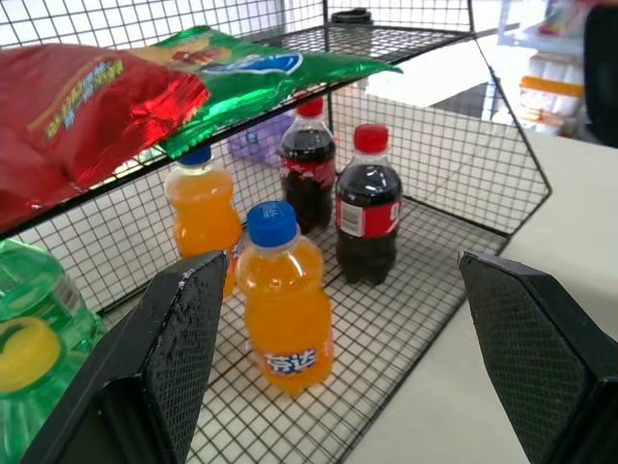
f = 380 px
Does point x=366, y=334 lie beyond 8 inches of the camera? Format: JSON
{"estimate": true}
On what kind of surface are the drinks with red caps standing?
They are standing on a black wire mesh shelf.
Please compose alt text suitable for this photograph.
A black gripper reaches toward bottled drinks on a wire rack, with snack packets on the level above.
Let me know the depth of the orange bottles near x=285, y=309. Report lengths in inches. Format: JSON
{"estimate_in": 9.2}
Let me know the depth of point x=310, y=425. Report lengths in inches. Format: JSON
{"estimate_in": 10.8}
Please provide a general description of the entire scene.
Several bottled drinks stand on a black wire mesh shelf, including orange drinks with blue caps, dark drinks with red caps and green bottles at the left. Shiny red and green snack packets lie on the shelf above. Two black gripper fingers extend into the view from the lower part of the image.
